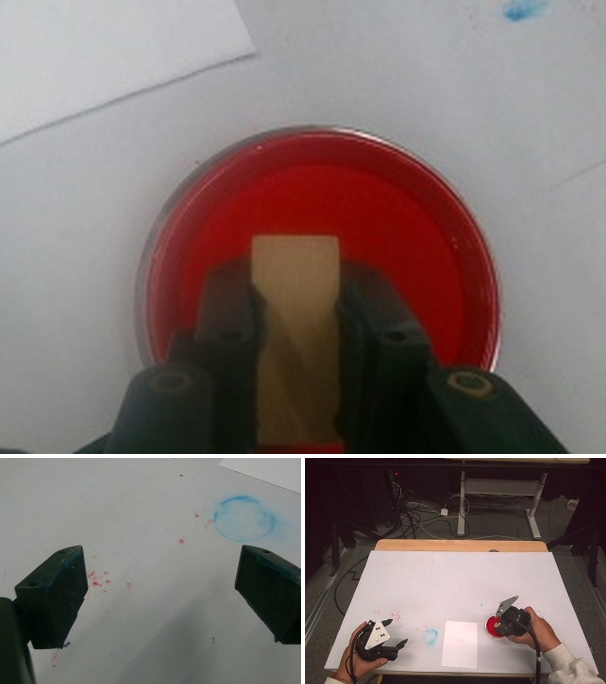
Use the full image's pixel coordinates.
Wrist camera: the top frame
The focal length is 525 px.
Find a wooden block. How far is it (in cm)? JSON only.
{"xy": [294, 334], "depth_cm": 9.2}
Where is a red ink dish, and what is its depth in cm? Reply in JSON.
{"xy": [424, 241], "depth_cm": 11.7}
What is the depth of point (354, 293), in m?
0.087
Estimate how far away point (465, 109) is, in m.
0.134
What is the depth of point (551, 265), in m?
0.131
